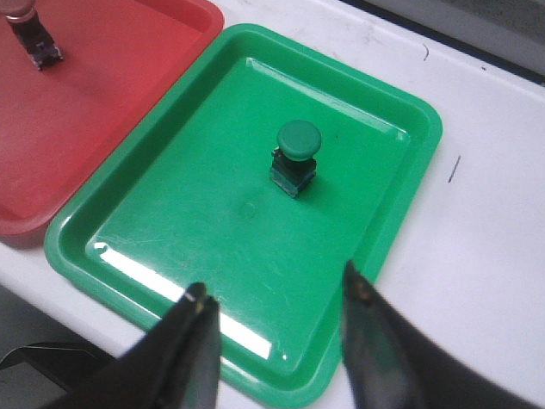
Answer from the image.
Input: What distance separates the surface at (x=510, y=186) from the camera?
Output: Roughly 17.4 inches.
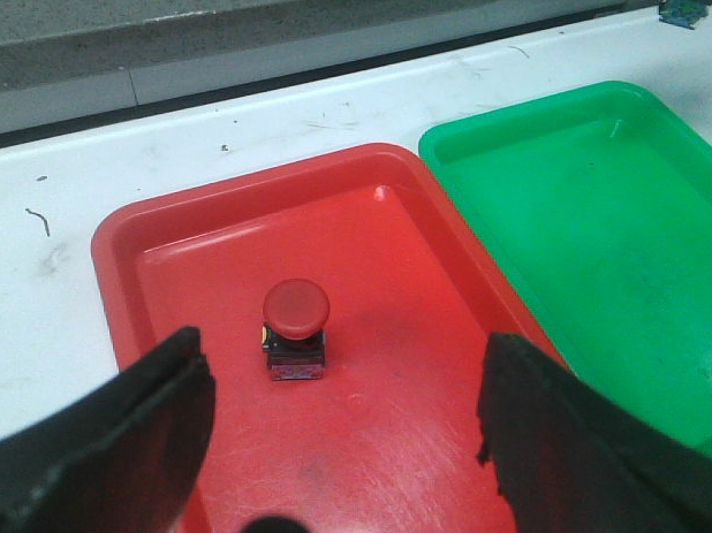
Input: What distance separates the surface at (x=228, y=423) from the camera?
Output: Roughly 14.1 inches.
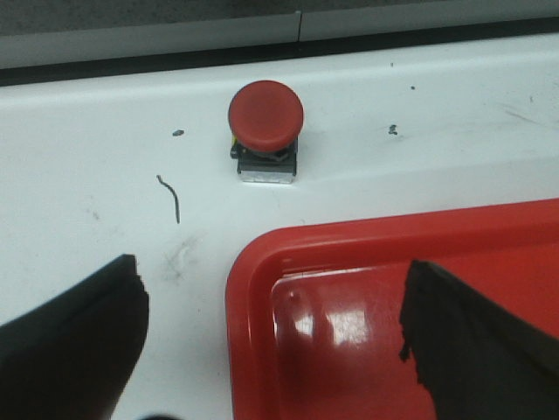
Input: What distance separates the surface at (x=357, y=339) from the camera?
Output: Roughly 10.0 inches.
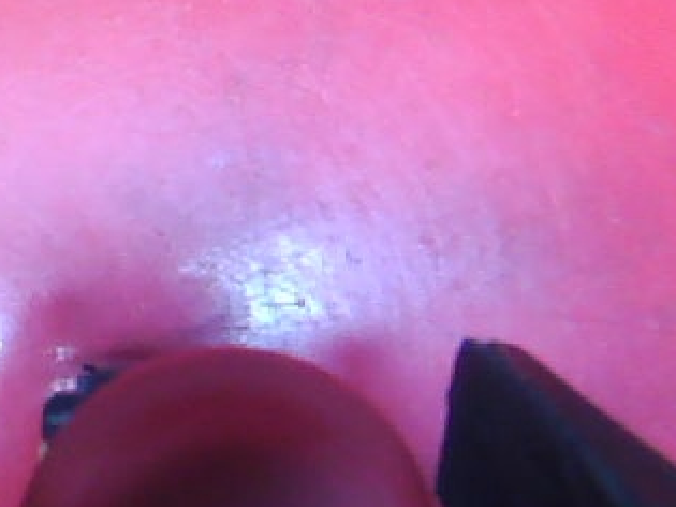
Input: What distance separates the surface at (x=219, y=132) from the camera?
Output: Roughly 6.8 inches.
